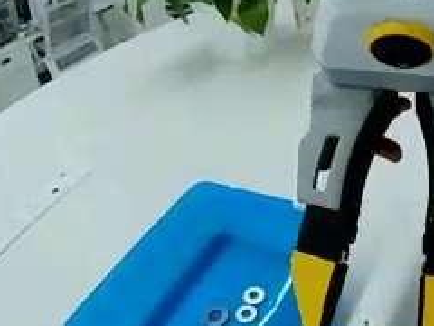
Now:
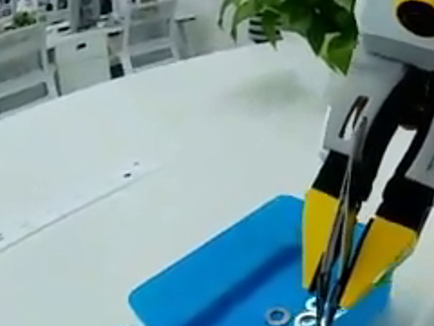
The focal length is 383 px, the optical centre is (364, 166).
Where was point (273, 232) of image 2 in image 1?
[200, 224]
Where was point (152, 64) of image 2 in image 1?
[75, 63]
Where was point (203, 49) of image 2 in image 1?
[126, 35]
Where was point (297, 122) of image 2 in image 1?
[219, 92]
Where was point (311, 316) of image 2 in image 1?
[251, 308]
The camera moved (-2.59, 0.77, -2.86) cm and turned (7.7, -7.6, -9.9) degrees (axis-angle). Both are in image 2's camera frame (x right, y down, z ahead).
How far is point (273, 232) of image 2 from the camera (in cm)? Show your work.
Match in image 1: (200, 224)
Lens distortion: too large to triangulate
Depth by eye ≈ 31.7 cm
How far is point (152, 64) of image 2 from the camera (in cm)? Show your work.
Match in image 1: (75, 63)
Lens distortion: too large to triangulate
Depth by eye ≈ 239.0 cm
